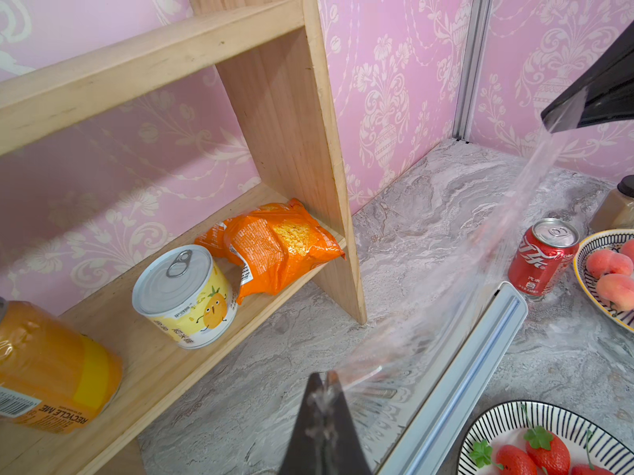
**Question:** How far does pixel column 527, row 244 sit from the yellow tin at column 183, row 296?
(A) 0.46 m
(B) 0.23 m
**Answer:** (A)

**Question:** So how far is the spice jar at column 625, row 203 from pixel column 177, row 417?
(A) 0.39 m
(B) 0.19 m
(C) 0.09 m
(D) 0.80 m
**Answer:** (D)

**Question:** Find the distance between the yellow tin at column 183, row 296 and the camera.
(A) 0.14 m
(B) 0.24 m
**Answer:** (B)

